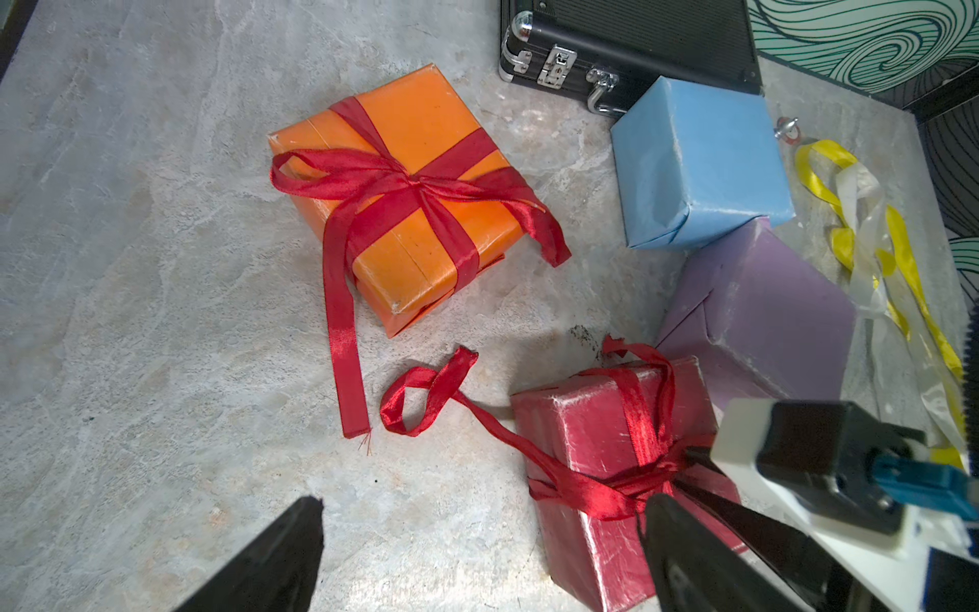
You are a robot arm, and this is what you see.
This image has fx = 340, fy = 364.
[request] In image space from the wrist cam, does the gripper go up or down toward the red ribbon @ (362, 175)?
[reply] up
[request] The lilac box @ (759, 315), left of the hand or right of it?
[reply] right
[request] Approach-axis distance from fingertips to the lilac box @ (759, 315), please. (in millimetres) Just the number.
[reply] 193
[request] How far ahead along the tool axis is the orange box @ (423, 120) from the TCP (millimetres)? Just the number.
[reply] 214
[request] hmm, the orange box @ (423, 120)... left of my hand or right?
[reply] left
[request] Identify whether the red ribbon @ (362, 175) is left or right of the gripper in the image.
[reply] left
